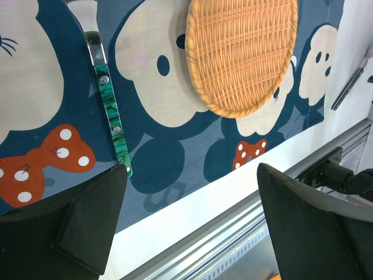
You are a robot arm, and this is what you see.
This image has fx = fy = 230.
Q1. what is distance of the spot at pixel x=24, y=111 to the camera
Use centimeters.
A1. 16.7 cm.

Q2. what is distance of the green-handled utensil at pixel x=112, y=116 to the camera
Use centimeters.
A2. 20.2 cm.

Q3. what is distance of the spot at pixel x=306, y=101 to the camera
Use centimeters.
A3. 41.8 cm.

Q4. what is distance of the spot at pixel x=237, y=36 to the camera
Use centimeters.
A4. 25.9 cm.

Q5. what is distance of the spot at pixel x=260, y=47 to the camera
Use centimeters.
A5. 28.4 cm.

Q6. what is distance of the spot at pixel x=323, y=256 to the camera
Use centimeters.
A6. 7.4 cm.

